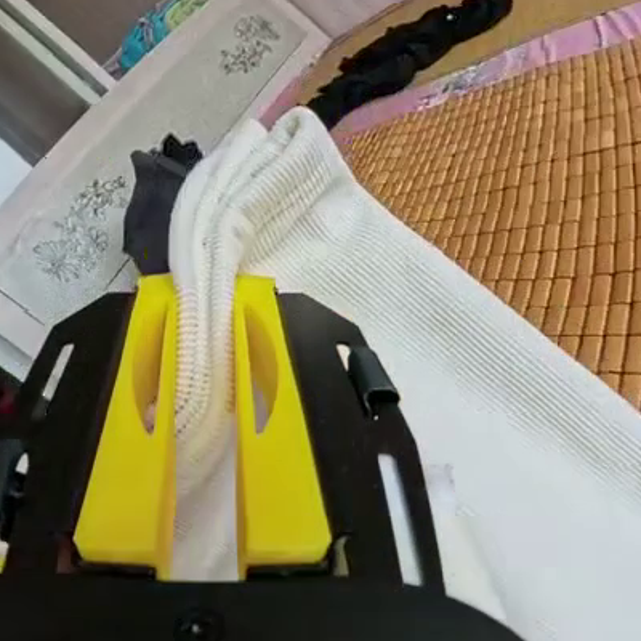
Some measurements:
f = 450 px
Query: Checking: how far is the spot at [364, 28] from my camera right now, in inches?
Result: Somewhere near 70.8 in.
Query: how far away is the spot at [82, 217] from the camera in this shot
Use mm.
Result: It's about 1393 mm away.
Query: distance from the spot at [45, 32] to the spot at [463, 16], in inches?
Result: Around 60.5 in, point to point.
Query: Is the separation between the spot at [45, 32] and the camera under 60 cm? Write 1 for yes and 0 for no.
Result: 0
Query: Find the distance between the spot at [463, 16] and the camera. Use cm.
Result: Roughly 110.5 cm from the viewpoint.
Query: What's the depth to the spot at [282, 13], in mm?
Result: I'd estimate 1904 mm.
